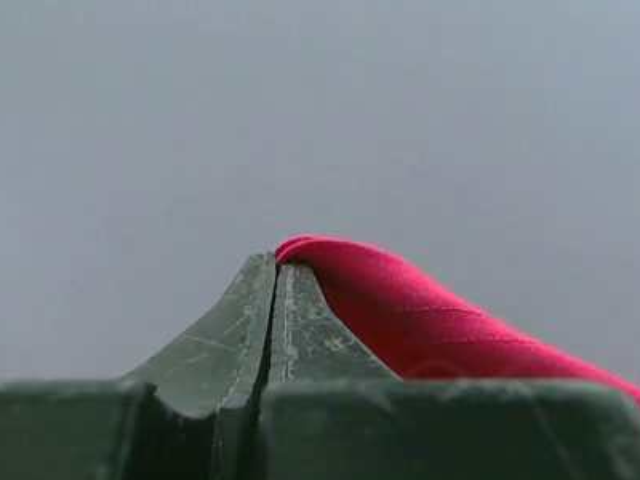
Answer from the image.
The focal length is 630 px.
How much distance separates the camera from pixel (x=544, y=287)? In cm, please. 83.5 cm
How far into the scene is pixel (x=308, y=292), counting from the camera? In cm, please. 11.6 cm
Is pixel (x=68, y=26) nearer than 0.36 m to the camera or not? nope
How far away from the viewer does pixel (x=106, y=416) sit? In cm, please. 3.4 cm
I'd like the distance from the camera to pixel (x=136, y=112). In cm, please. 75.1 cm
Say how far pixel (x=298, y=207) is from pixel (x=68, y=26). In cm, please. 36.2 cm
